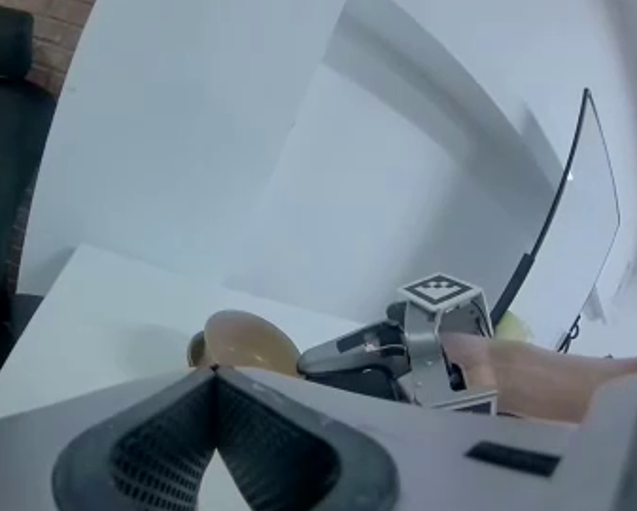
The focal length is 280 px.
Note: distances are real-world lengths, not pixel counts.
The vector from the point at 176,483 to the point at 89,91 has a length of 20.9 inches.
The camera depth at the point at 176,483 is 3.0 inches.
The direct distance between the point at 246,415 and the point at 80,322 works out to 12.0 inches.
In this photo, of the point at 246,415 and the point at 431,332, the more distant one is the point at 431,332.
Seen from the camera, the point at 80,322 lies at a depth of 10.1 inches.
